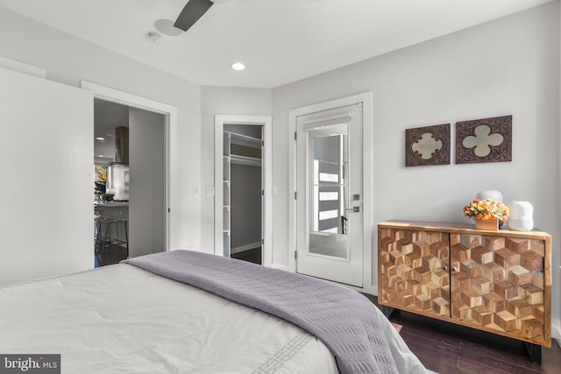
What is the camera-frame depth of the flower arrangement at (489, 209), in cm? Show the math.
Edge pixels: (463, 207), (509, 211)
Actual size across the line of sight: about 33.5 cm
Size in the image = sqrt((509 - 463)^2 + (211 - 207)^2) = 46 px
Focal length: about 280 px
Distance from the camera = focal length * actual size / size in the image = 280 * 33.5 / 46 = 203.9 cm
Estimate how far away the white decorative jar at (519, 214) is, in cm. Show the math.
Edge pixels: (520, 200), (520, 231)
Actual size across the line of sight: about 21.3 cm
Size in the image = 231 - 200 = 31 px
Distance from the camera = focal length * actual size / size in the image = 280 * 21.3 / 31 = 192.4 cm
